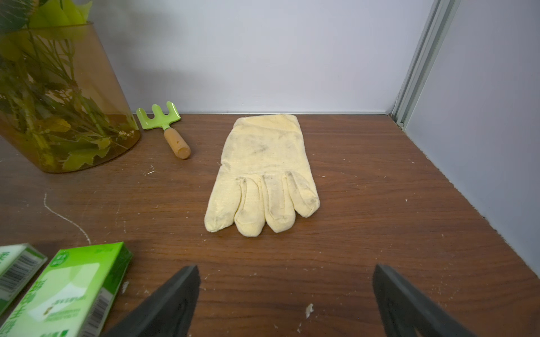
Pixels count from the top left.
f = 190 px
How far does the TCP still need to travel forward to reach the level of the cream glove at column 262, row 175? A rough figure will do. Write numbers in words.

Eighteen centimetres

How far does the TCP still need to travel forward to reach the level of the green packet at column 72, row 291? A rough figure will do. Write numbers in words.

Three centimetres

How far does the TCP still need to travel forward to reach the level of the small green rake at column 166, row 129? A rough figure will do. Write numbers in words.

Thirty-one centimetres

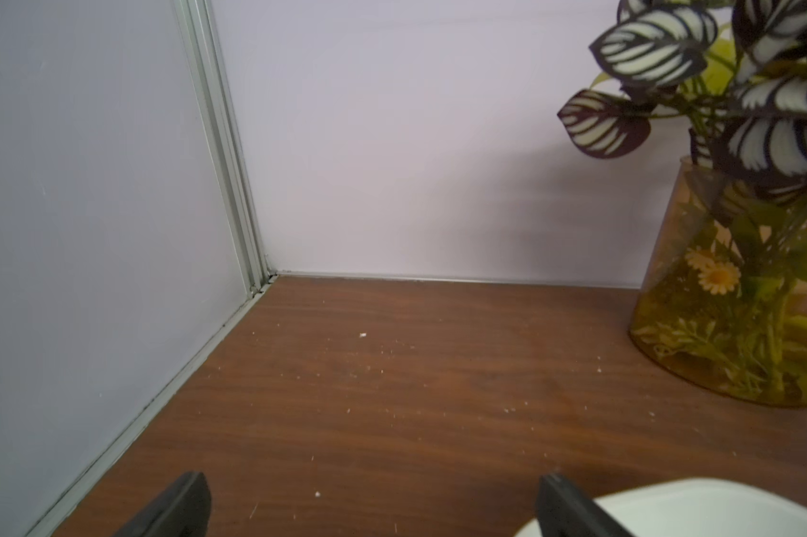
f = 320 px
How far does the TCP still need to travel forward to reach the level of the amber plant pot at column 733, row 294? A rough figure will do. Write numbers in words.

Seventeen centimetres

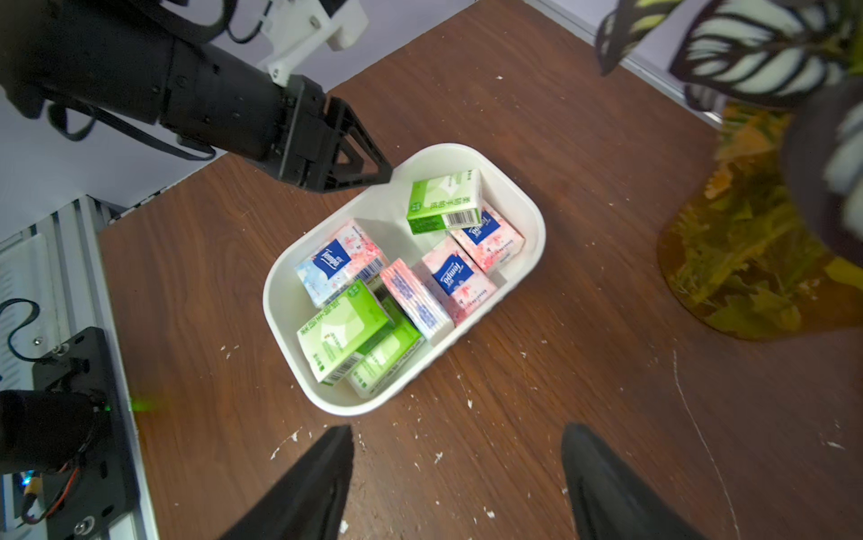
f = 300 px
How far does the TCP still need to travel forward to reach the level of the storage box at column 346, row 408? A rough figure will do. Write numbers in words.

Ten centimetres

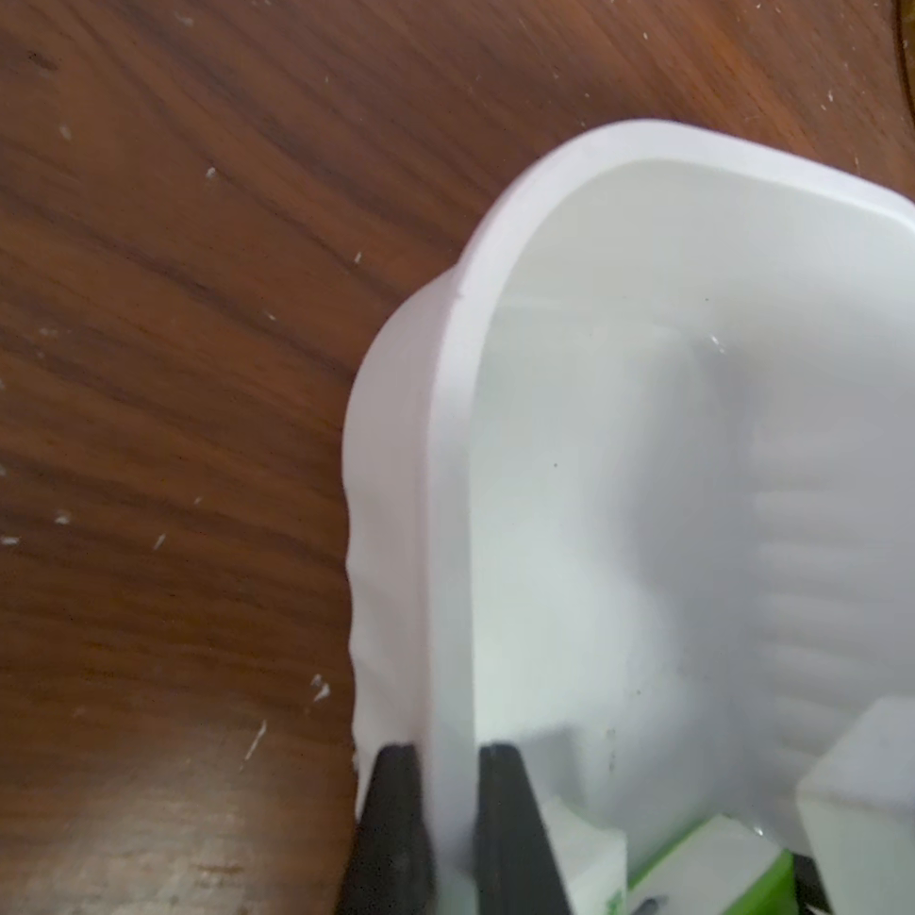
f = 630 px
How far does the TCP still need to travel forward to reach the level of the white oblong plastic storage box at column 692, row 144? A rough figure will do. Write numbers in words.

Six centimetres

